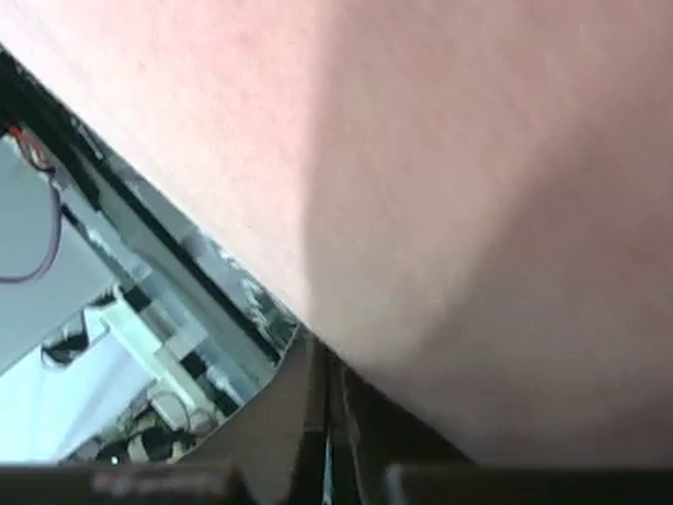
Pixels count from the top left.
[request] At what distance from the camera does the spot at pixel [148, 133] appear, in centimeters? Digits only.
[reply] 13.2
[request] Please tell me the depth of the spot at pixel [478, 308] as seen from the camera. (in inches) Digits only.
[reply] 3.0
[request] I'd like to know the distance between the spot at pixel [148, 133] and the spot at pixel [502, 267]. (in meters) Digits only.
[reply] 0.083
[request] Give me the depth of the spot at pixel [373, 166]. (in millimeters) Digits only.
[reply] 78
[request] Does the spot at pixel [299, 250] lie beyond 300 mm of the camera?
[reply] No.
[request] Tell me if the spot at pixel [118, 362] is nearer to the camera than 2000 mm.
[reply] No.
